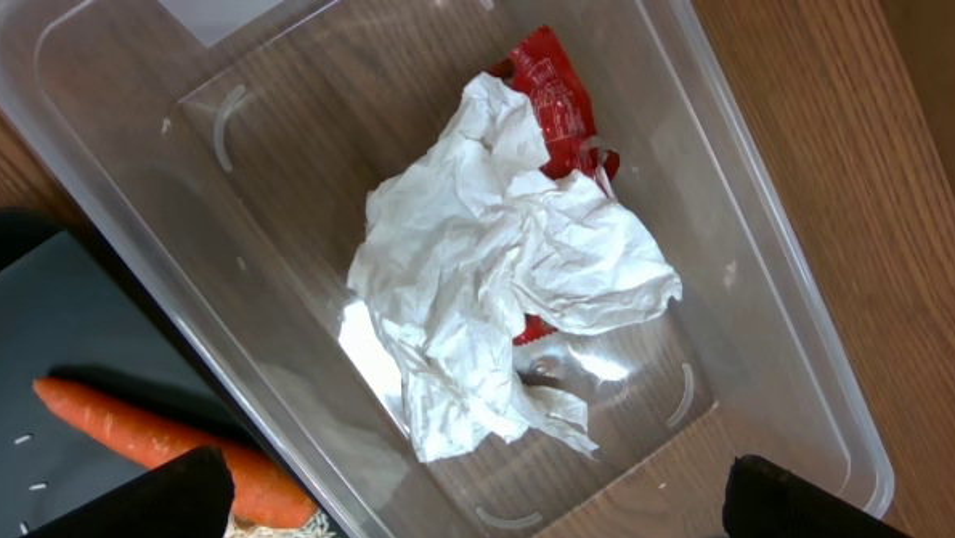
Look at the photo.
the carrot left-right relation to gripper ... left
jaw tips to the carrot forward along the tool axis ... 10.5 centimeters
